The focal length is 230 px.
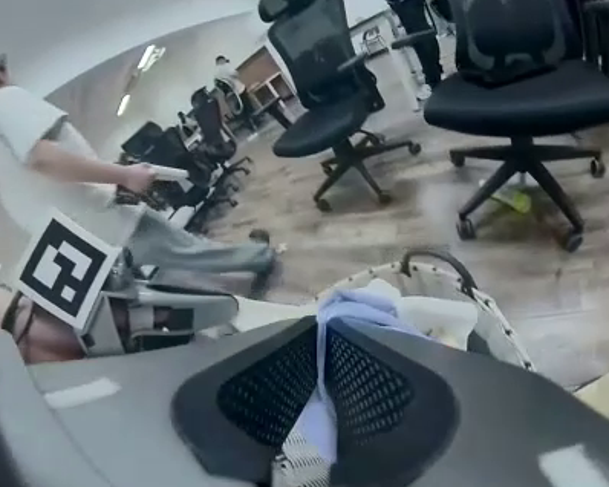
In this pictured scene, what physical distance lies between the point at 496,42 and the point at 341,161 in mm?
911

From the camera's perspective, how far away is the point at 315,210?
1.35 meters

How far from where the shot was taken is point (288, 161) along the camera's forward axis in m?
2.12

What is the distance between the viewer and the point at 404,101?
1578 mm

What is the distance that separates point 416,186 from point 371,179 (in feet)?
0.73

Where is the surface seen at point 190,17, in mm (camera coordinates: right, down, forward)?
(-1784, -3175, 2261)

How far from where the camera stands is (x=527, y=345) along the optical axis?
17.07 inches

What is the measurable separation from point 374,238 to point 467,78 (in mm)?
698

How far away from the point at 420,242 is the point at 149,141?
187.0 cm

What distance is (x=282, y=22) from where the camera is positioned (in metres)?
0.91

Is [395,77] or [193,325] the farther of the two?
[395,77]

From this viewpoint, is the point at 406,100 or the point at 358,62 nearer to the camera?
the point at 358,62

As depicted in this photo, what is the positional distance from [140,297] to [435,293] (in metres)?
0.41

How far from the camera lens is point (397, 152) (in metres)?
1.24

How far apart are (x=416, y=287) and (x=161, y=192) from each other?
2097mm

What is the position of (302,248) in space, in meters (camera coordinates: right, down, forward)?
(-0.013, 0.028, 1.209)

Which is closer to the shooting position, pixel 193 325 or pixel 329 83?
pixel 193 325

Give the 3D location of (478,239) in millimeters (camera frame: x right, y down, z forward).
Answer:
(596, 4, 675)

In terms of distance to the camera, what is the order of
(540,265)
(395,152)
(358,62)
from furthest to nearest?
(395,152), (358,62), (540,265)

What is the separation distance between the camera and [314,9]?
79.2cm

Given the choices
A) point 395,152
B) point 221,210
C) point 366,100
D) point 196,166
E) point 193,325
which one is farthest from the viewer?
point 221,210

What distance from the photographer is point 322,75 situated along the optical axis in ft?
3.39

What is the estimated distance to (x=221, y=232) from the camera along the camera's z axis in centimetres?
197.3
